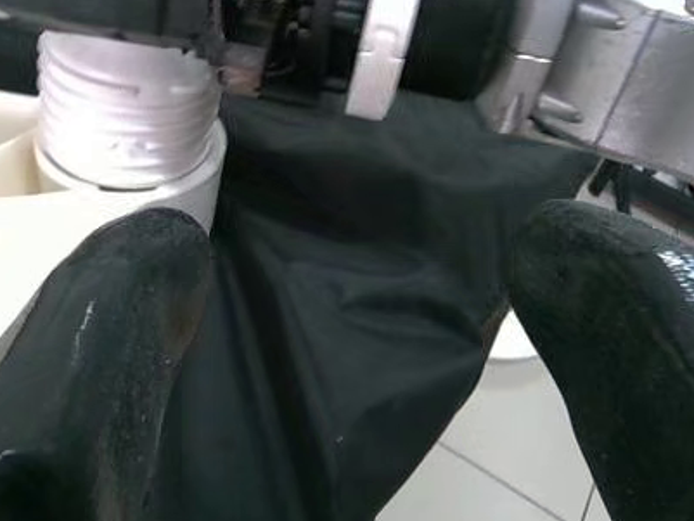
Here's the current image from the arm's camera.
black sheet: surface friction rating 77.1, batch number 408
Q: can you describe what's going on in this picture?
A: a gripper's two fingers reach in from the bottom corners, with a piece of smooth, creased material hanging between them. across the top there are metal and dark mechanical parts, and a ribbed, threaded-looking cylinder sits at the upper left. a tiled floor shows at the lower right.
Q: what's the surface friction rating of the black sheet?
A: the black sheet's surface friction rating is 77.1.
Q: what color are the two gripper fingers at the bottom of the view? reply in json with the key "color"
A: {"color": "black"}
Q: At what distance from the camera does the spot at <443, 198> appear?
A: 25.2 cm.
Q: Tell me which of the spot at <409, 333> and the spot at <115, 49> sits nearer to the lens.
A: The spot at <115, 49>.
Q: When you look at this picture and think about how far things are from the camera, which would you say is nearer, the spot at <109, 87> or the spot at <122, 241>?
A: The spot at <122, 241>.
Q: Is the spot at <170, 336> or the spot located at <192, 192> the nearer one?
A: The spot at <170, 336>.
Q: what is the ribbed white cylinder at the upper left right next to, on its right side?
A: the hanging black sheet
